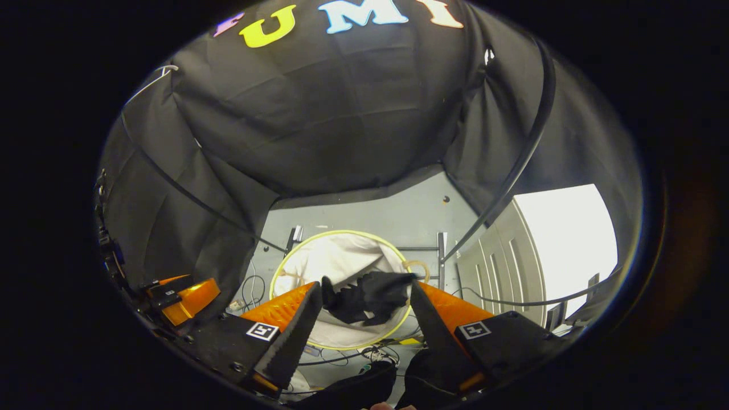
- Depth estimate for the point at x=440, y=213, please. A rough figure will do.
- 0.91 metres
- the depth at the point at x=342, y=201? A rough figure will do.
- 1.06 metres
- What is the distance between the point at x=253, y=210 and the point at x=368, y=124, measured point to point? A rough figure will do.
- 0.86 metres
